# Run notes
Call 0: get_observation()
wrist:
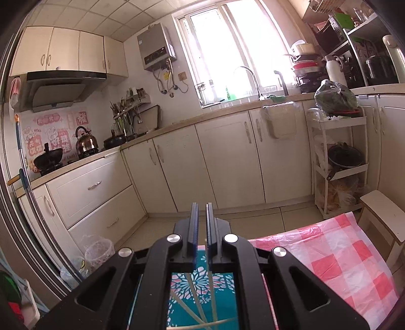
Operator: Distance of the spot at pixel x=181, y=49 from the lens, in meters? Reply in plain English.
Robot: The spot at pixel x=181, y=49 sits 1.32m from the camera.
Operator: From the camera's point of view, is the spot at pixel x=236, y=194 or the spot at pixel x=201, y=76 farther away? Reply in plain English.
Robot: Of the spot at pixel x=201, y=76 and the spot at pixel x=236, y=194, the one sitting further away is the spot at pixel x=201, y=76.
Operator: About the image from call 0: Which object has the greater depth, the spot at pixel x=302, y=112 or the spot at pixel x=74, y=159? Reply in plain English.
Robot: Checking the spot at pixel x=302, y=112 against the spot at pixel x=74, y=159, the farther from the camera turns out to be the spot at pixel x=74, y=159.
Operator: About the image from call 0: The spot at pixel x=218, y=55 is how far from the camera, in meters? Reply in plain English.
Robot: From where the picture was taken, the spot at pixel x=218, y=55 is about 1.31m away.
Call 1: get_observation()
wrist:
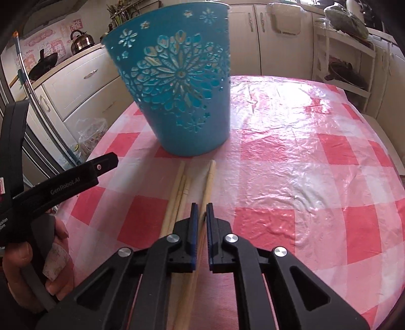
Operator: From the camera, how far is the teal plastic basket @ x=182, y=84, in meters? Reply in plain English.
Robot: The teal plastic basket @ x=182, y=84 has a depth from the camera of 0.11m.
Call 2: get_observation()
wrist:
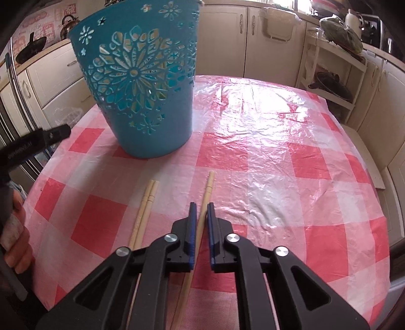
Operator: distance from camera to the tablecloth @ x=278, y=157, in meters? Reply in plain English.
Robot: Looking through the camera, the tablecloth @ x=278, y=157 is about 0.17m away.
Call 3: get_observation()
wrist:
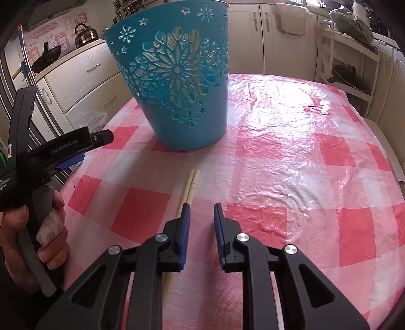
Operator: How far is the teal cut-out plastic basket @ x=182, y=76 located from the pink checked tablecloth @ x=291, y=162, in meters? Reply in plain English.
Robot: The straight-line distance between the teal cut-out plastic basket @ x=182, y=76 and the pink checked tablecloth @ x=291, y=162 is 0.14m.
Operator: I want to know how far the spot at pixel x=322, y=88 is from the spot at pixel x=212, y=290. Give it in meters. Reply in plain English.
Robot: In the real scene, the spot at pixel x=322, y=88 and the spot at pixel x=212, y=290 are separated by 0.42m, point to point.
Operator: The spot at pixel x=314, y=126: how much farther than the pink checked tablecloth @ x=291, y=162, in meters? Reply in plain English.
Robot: The depth of the spot at pixel x=314, y=126 minus the depth of the pink checked tablecloth @ x=291, y=162 comes out to 0.03m.
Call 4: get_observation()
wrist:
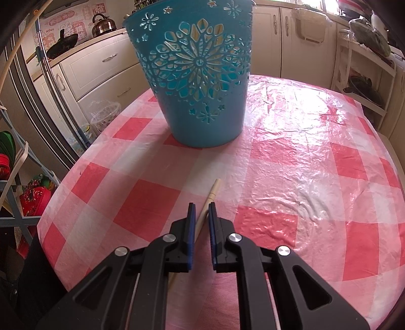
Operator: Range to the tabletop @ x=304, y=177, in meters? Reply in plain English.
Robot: The camera is separated from the tabletop @ x=304, y=177 by 0.13m.
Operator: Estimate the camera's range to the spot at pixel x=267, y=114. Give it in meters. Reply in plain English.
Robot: Seen from the camera, the spot at pixel x=267, y=114 lies at a depth of 0.21m.
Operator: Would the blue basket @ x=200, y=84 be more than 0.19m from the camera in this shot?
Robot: no
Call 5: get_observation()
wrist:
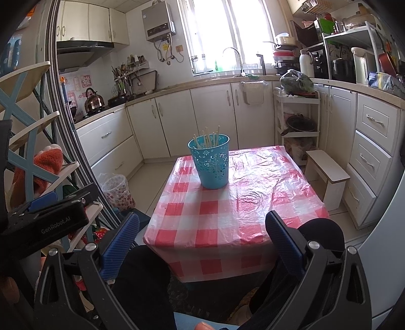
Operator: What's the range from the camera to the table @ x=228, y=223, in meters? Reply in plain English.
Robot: The camera sees the table @ x=228, y=223 at a depth of 0.39m.
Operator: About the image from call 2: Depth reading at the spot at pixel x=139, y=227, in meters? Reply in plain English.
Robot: The spot at pixel x=139, y=227 appears at a camera distance of 0.12m.
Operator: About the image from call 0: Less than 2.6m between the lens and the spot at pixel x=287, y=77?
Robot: yes
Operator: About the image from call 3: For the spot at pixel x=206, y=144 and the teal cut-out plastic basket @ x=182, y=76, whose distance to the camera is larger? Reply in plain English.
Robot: From the camera's viewpoint, the farther of the spot at pixel x=206, y=144 and the teal cut-out plastic basket @ x=182, y=76 is the spot at pixel x=206, y=144.
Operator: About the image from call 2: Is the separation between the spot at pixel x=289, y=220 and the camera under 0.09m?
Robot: no
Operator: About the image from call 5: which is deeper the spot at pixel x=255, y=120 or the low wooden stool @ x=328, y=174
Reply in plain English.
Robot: Depth comparison of the spot at pixel x=255, y=120 and the low wooden stool @ x=328, y=174: the farther is the spot at pixel x=255, y=120.
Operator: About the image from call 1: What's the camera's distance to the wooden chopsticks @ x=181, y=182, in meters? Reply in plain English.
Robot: From where the picture was taken, the wooden chopsticks @ x=181, y=182 are about 0.16m away.
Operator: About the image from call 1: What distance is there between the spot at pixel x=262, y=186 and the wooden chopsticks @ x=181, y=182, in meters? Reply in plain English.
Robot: The direct distance between the spot at pixel x=262, y=186 and the wooden chopsticks @ x=181, y=182 works out to 0.08m.
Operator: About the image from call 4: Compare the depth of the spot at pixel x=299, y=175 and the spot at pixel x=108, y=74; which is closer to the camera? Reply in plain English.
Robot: When the spot at pixel x=299, y=175 and the spot at pixel x=108, y=74 are compared by distance to the camera, the closer is the spot at pixel x=299, y=175.
